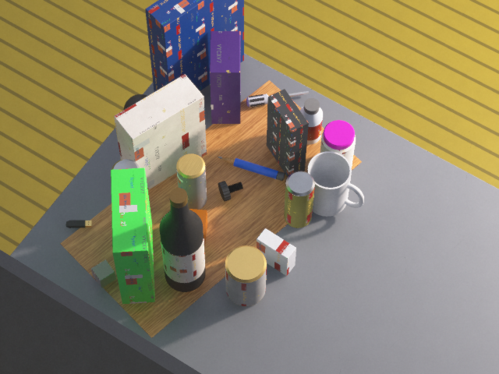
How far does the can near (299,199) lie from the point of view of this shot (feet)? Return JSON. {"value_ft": 7.8}
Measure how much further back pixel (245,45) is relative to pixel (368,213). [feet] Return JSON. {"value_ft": 3.1}
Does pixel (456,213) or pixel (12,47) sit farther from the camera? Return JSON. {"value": "pixel (12,47)"}
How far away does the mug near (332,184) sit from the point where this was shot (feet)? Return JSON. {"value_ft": 8.3}
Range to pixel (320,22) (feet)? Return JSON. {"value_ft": 11.5}
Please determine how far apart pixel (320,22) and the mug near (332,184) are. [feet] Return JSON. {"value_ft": 3.5}
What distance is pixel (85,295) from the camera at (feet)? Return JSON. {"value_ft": 8.0}
